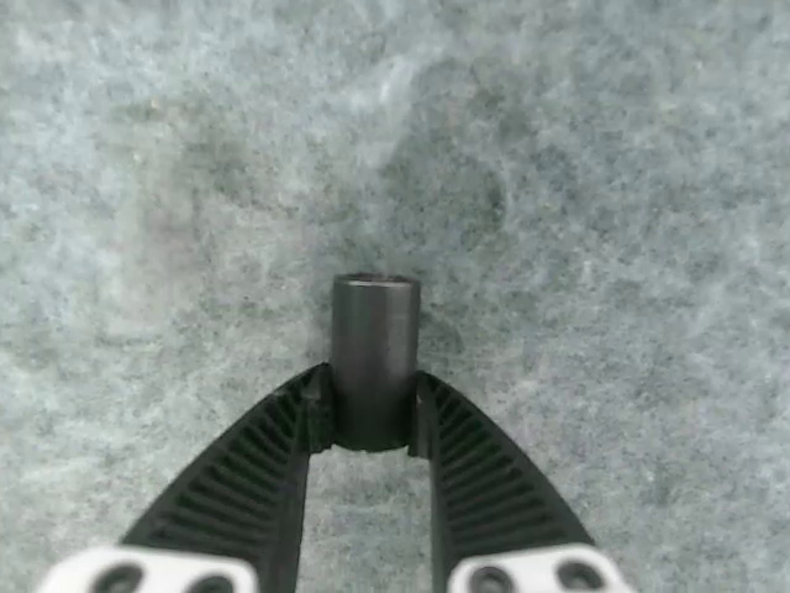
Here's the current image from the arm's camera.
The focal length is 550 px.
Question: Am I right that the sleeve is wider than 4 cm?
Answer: no

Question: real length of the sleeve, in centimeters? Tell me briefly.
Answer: It measures roughly 3.7 cm.

